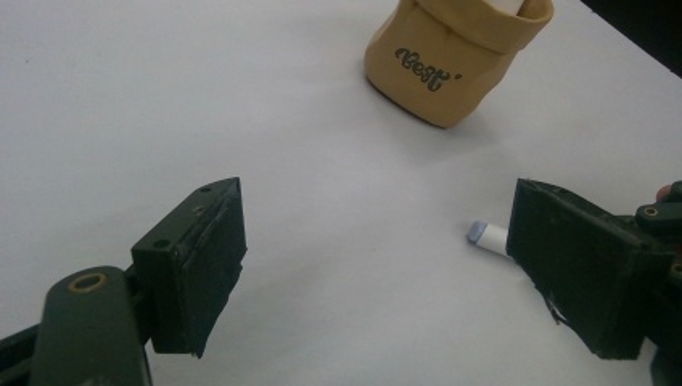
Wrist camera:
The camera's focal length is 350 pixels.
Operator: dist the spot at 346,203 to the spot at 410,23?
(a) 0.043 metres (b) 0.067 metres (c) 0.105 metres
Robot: c
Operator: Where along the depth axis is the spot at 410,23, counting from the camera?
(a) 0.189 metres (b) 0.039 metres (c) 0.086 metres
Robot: a
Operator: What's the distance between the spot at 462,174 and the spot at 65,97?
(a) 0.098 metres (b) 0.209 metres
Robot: b
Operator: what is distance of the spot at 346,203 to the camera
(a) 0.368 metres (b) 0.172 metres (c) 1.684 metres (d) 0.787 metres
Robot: b
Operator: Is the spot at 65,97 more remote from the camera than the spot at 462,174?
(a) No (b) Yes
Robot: a
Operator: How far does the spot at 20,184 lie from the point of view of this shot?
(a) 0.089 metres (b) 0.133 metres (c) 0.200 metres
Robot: b
